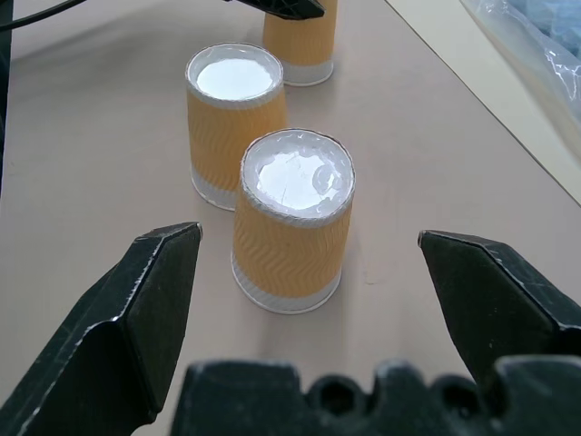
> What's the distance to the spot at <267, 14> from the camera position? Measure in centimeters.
It's roughly 30.0 cm from the lens.
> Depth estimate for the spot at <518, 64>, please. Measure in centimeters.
Estimated at 36.2 cm.
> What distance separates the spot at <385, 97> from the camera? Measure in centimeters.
Maybe 33.8 cm.
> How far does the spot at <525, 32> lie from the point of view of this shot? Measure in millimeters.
It's about 376 mm away.
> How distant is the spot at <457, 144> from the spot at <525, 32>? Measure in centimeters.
Close to 18.0 cm.
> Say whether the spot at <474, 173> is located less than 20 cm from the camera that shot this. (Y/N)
N.
